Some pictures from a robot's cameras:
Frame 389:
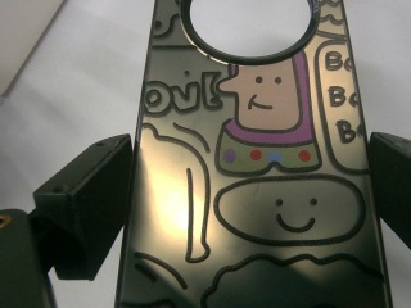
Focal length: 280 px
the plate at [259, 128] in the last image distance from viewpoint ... 8.4 centimeters.
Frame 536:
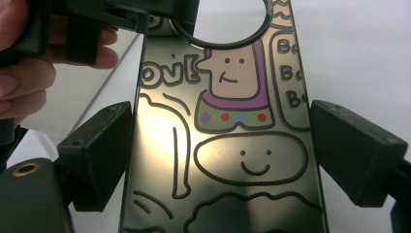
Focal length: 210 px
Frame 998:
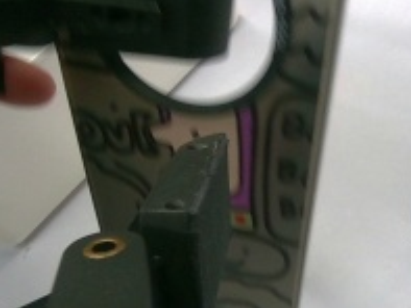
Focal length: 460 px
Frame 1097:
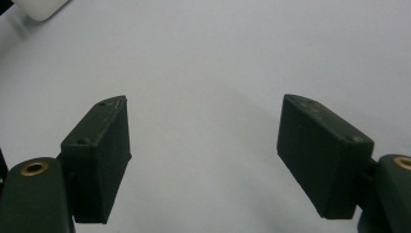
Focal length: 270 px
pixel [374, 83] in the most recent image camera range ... 17.2 centimeters.
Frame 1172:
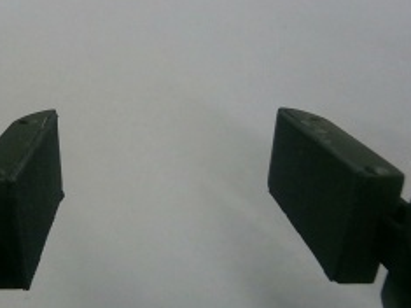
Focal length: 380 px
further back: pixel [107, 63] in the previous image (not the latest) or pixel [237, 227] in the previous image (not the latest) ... Pixel [107, 63] in the previous image (not the latest).
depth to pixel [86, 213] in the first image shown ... 7.0 centimeters.
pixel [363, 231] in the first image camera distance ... 7.3 centimeters.
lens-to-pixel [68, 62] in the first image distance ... 29.9 centimeters.
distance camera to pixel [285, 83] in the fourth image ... 19.2 centimeters.
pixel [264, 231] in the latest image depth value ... 15.8 centimeters.
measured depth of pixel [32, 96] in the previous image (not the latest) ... 29.1 centimeters.
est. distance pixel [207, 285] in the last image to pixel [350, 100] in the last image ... 9.9 centimeters.
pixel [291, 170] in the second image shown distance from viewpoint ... 8.1 centimeters.
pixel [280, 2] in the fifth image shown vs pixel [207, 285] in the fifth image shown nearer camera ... Pixel [207, 285] in the fifth image shown.
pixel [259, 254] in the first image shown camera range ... 7.6 centimeters.
